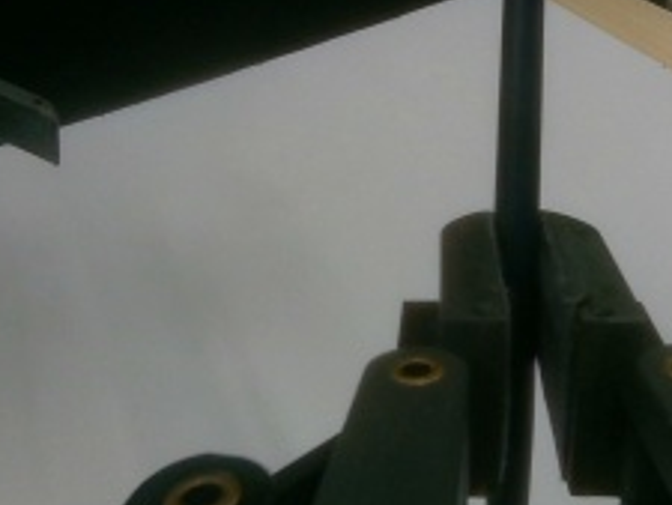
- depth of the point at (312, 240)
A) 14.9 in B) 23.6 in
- A) 14.9 in
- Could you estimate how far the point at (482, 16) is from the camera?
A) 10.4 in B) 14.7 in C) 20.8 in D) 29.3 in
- C) 20.8 in
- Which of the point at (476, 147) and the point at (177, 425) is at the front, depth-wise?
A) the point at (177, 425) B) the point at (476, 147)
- A) the point at (177, 425)
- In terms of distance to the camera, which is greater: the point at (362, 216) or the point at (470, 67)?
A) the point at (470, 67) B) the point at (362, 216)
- A) the point at (470, 67)
